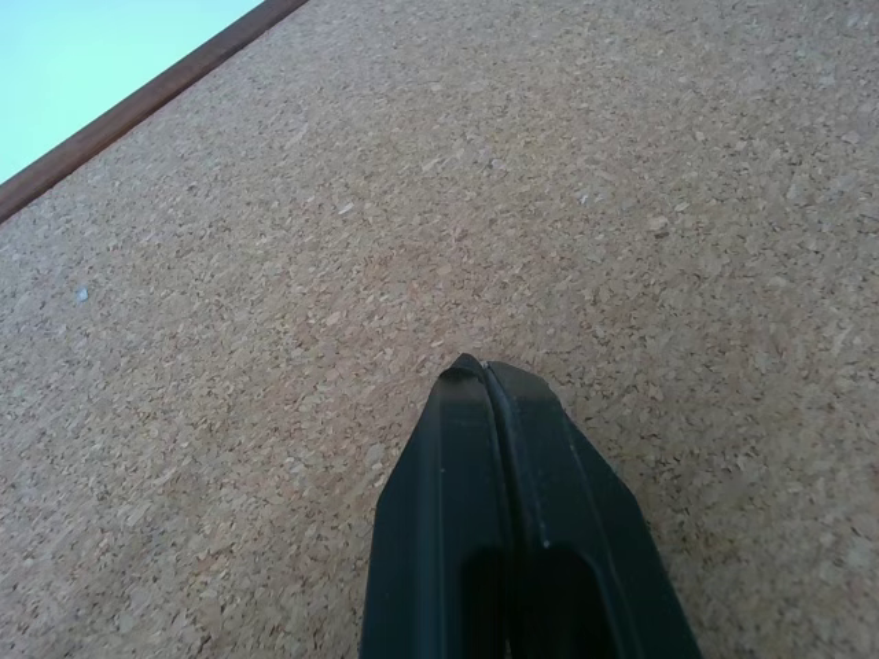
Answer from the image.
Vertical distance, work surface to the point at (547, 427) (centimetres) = 1.8
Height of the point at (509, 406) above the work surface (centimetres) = 1.7
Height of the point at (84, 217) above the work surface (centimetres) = 0.0
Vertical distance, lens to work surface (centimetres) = 9.3
